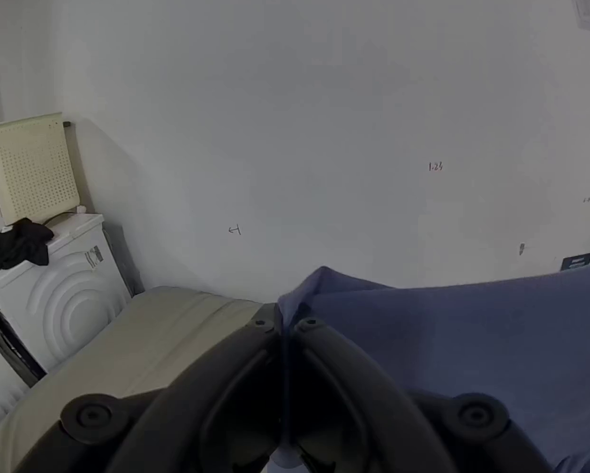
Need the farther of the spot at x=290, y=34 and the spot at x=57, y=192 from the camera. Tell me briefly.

The more distant is the spot at x=57, y=192.

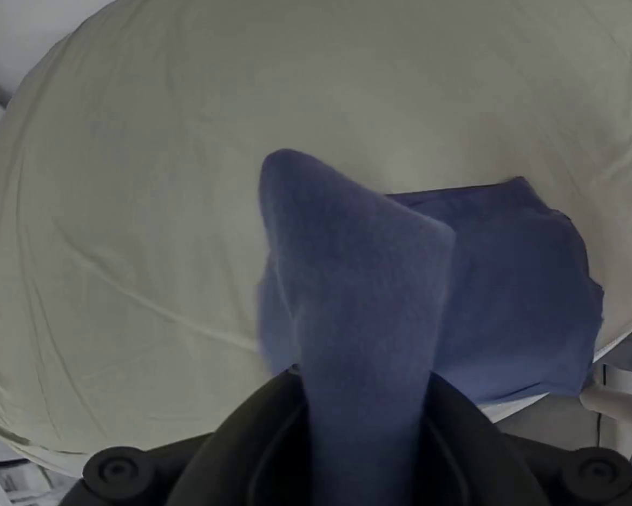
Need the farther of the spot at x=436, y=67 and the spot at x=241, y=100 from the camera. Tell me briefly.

The more distant is the spot at x=241, y=100.

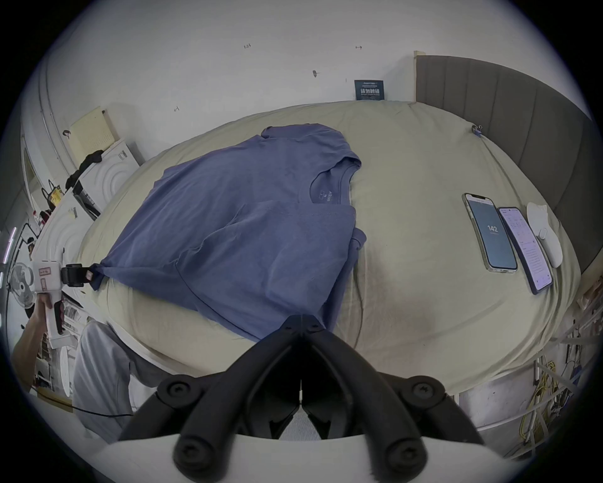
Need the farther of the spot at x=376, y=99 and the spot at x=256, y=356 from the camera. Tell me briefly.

The more distant is the spot at x=376, y=99.

